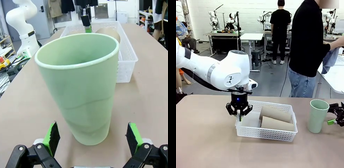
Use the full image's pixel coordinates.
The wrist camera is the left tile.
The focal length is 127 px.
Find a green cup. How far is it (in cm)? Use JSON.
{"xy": [79, 87], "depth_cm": 10.4}
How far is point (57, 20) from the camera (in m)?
3.52
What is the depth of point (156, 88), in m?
0.29
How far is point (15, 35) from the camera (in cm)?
382.7
